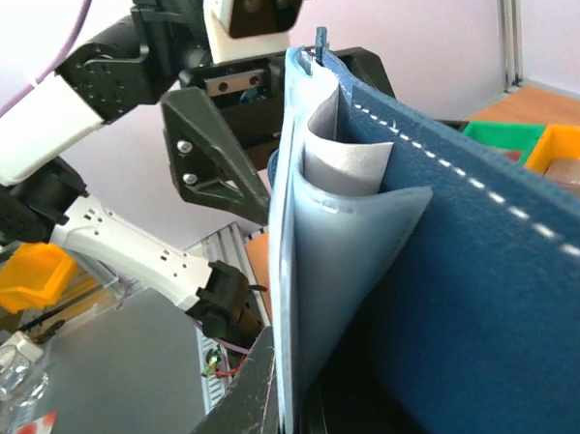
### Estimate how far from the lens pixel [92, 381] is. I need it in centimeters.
68.7 cm, roughly.

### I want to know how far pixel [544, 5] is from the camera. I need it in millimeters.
The camera is 711 mm from pixel [544, 5].

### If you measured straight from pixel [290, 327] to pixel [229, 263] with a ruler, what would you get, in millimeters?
They're about 719 mm apart.

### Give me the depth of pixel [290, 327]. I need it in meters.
It's about 0.070 m away.

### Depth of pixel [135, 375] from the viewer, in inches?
Roughly 25.9 in.

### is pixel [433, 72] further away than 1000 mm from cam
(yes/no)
no

